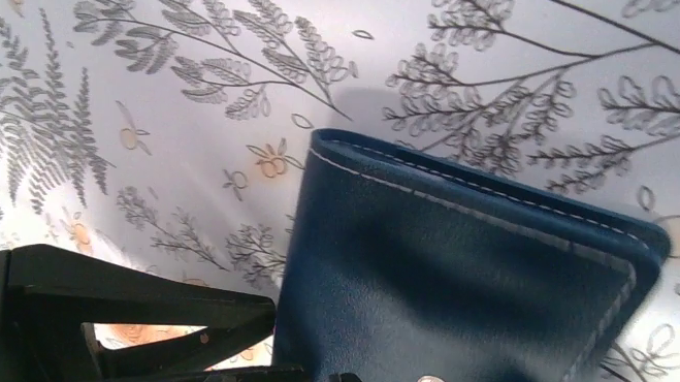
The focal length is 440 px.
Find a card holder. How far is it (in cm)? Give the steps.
Location: (470, 282)
Opposite edges: (283, 279), (591, 373)
Apparent size = √((591 - 283)² + (373 - 279)²) = 322 px
True size ≈ 7.6 cm
Distance from the camera = focal length · true size / apparent size = 440 · 7.6 / 322 = 10.4 cm
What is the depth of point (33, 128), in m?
0.20
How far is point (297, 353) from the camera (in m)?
0.14
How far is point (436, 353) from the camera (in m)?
0.11
